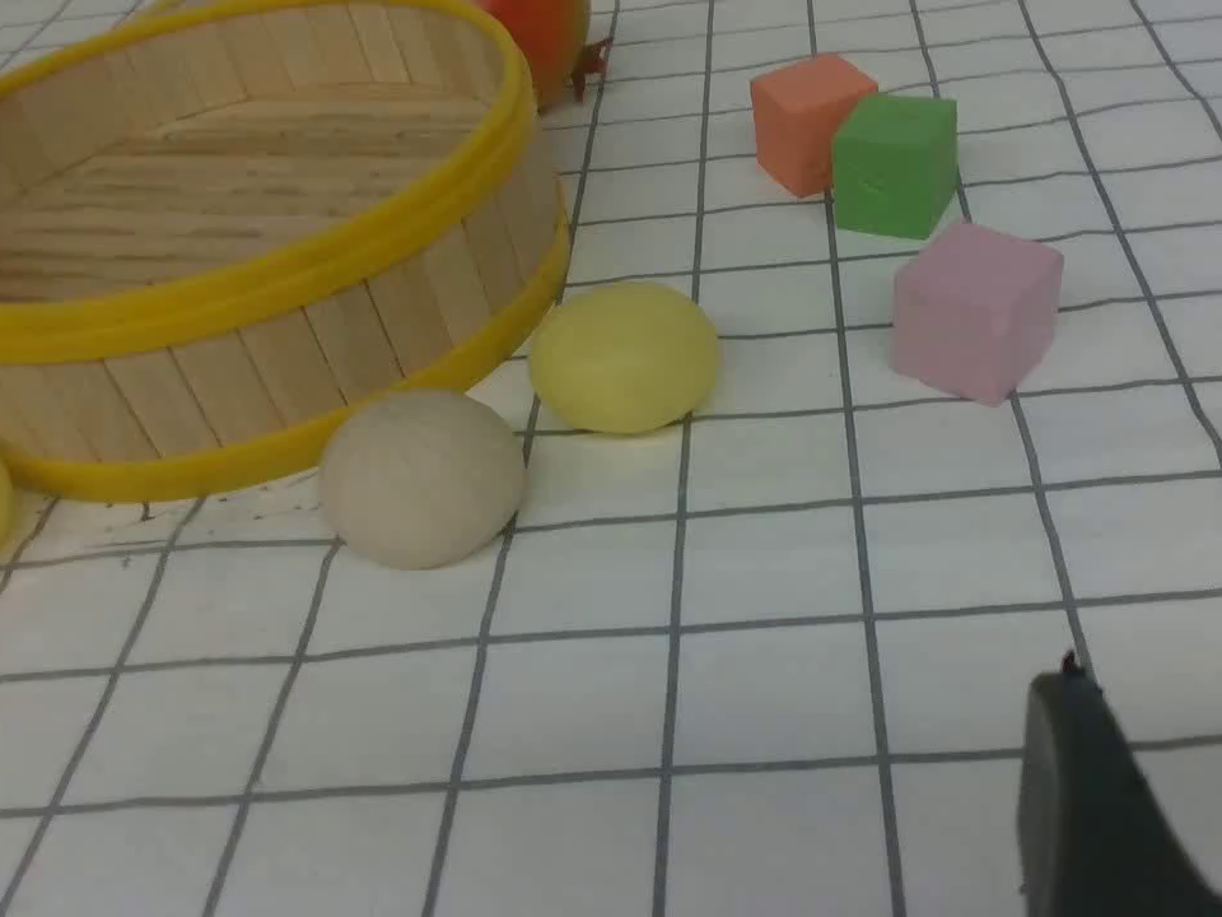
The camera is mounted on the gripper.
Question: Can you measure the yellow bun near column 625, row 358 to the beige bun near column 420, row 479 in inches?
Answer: 2.5in

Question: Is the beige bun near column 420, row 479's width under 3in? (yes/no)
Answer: yes

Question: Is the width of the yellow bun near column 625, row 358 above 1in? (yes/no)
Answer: yes

